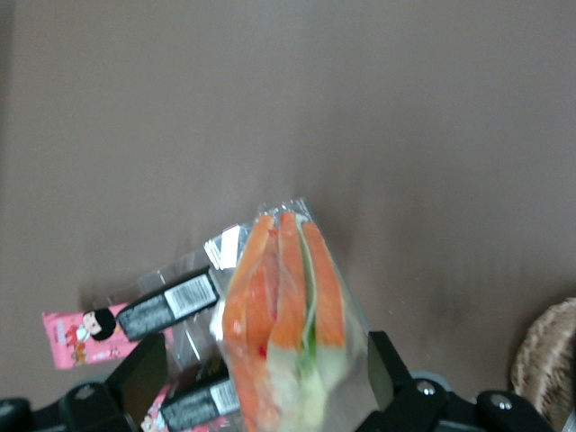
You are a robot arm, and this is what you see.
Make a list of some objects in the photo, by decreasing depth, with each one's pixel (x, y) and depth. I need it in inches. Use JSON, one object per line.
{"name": "woven wicker basket", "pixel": [541, 369], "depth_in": 12.8}
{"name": "pink snack package", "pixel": [76, 339], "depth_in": 12.8}

